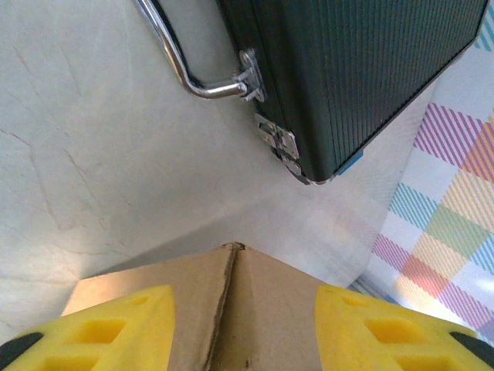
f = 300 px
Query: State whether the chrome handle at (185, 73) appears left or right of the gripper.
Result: Left
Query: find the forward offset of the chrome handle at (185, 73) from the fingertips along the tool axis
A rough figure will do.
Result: Approx. 12 cm
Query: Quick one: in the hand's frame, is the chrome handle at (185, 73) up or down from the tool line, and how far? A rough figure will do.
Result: Up 5 cm
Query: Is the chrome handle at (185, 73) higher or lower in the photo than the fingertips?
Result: Higher
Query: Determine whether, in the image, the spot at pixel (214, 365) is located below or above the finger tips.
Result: Below
